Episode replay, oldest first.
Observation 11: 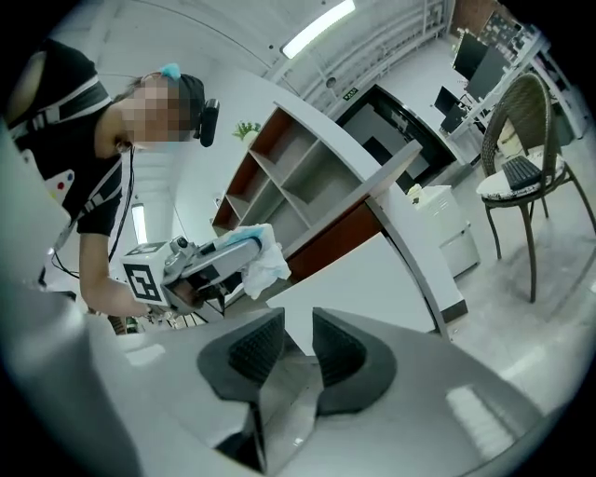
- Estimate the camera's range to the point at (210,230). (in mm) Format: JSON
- {"estimate_mm": 1189}
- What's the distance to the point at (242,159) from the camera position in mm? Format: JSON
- {"estimate_mm": 656}
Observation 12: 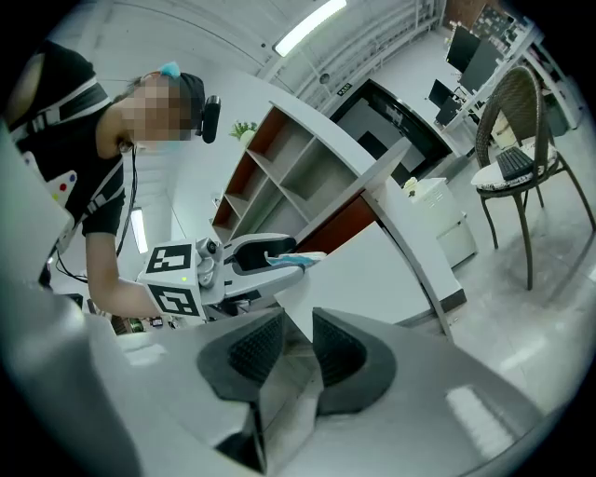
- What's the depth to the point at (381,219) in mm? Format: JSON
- {"estimate_mm": 194}
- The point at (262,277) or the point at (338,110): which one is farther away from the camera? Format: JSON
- {"estimate": "point at (338,110)"}
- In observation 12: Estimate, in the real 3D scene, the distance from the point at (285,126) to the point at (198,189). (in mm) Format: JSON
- {"estimate_mm": 1057}
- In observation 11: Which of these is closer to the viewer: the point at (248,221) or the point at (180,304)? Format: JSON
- {"estimate": "point at (180,304)"}
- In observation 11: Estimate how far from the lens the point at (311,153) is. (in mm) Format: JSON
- {"estimate_mm": 495}
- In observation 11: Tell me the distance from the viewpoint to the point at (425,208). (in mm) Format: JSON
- {"estimate_mm": 580}
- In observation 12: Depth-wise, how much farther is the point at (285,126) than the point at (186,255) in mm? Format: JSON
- {"estimate_mm": 476}
